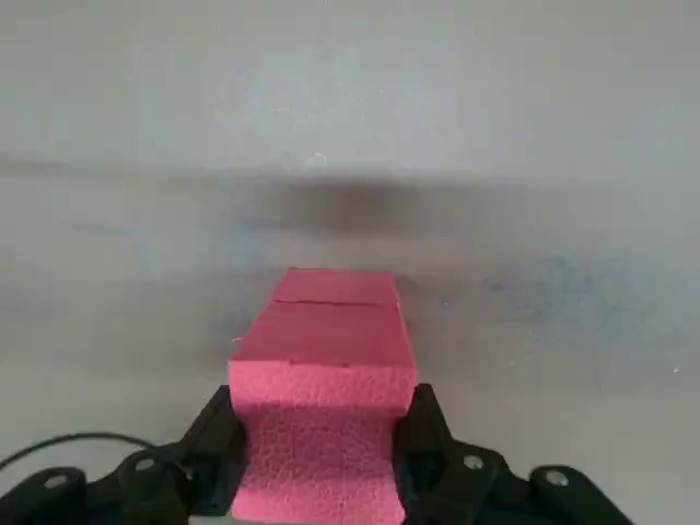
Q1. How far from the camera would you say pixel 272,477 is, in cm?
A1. 12.9 centimeters.

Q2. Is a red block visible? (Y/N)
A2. Y.

